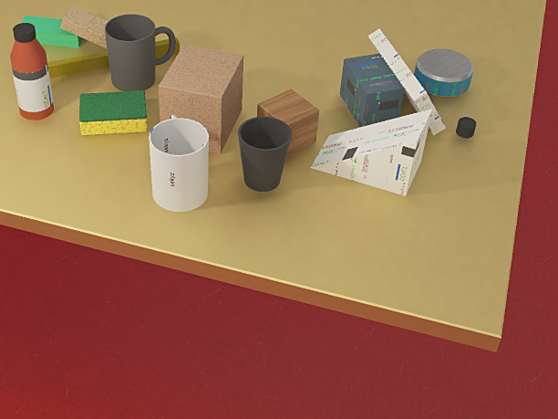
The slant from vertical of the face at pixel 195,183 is 1°.
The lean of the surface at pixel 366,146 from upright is 56°.
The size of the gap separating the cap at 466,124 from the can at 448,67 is 7 centimetres.
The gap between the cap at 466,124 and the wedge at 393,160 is 8 centimetres.
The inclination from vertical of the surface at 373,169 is 0°.
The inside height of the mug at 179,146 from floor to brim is 9 centimetres.
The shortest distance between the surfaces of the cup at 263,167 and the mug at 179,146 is 4 centimetres.
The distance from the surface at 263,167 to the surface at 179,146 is 12 centimetres.
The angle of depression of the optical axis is 44°.
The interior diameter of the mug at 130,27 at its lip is 7 centimetres.
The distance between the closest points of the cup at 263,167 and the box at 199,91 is 4 centimetres.
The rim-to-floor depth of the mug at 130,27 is 9 centimetres.
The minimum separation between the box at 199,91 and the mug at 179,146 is 2 centimetres.
